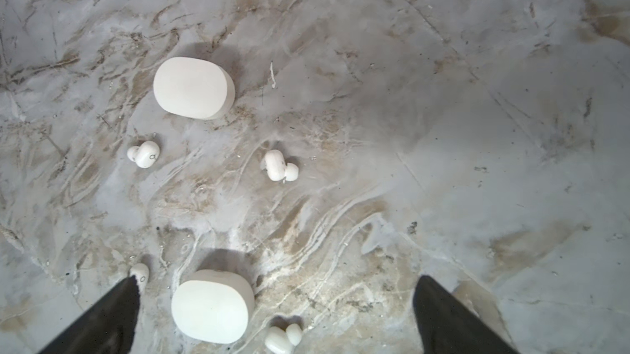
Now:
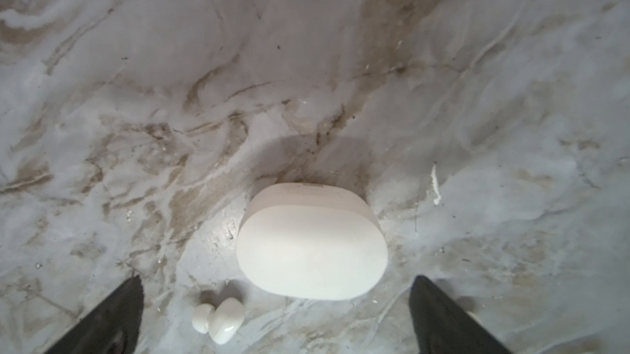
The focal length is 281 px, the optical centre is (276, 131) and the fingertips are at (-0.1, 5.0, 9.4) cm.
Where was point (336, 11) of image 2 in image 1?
out of view
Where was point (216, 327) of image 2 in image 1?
[139, 152]
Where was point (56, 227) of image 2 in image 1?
[71, 90]
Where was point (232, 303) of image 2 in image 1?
[153, 143]
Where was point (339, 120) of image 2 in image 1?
[223, 35]
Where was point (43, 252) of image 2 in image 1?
[60, 107]
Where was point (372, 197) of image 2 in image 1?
[239, 81]
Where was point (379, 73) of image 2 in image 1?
[244, 11]
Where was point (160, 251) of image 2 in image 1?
[121, 110]
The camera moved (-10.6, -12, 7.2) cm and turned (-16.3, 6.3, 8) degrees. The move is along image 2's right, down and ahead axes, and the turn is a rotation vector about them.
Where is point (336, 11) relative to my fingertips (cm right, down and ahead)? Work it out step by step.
In image 1: out of view, so can't triangulate
Depth ≈ 10.7 cm
Right of the camera ≈ 2.3 cm
Down from the camera ≈ -4.3 cm
From the fingertips = (right, down, depth) - fingertips = (2.3, -4.3, 10.7) - (-0.1, 5.0, 9.4) = (2.4, -9.3, 1.3) cm
Between the fingers? no
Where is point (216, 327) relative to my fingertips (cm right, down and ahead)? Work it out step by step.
In image 1: (139, 152)
Lens distortion: small
With the camera's turn undone = (139, 152) rotated by (16.3, -6.3, -8) degrees = (96, 93)
Disparity in y = 93 - 327 = -234 px
Pixels from centre = 93 - 131 = -38 px
Depth = (focal length × move down - pixels from centre × move ahead) / disparity = (281 × (-12) - (-38) × 7.2) / (-234) = (-3372 - (-273.6)) / (-234) = -3098.4 / (-234) = 13.2 cm
Right of the camera ≈ -2.9 cm
Down from the camera ≈ 8.6 cm
From the fingertips = (right, down, depth) - fingertips = (-2.9, 8.6, 13.2) - (-0.1, 5.0, 9.4) = (-2.8, 3.6, 3.8) cm
Between the fingers? no
